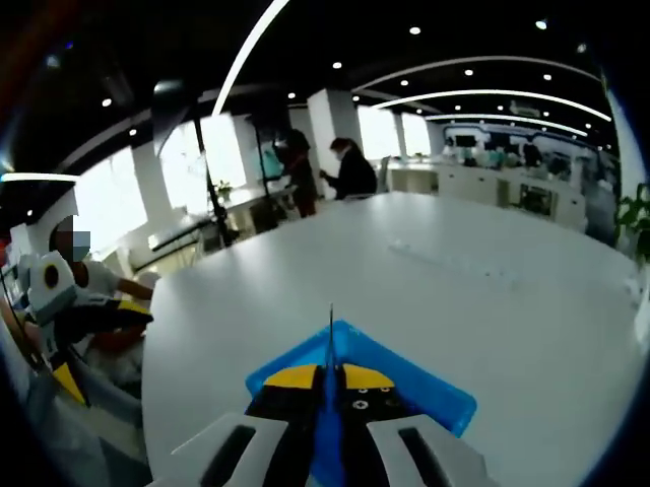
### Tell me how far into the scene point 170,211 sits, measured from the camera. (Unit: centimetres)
330.9 centimetres.

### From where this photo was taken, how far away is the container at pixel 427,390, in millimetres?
147 millimetres.

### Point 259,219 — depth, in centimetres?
264.3 centimetres.

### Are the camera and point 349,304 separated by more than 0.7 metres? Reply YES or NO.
NO.

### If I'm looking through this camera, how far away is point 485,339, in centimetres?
21.1 centimetres.

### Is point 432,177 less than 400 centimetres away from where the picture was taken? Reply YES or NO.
YES.

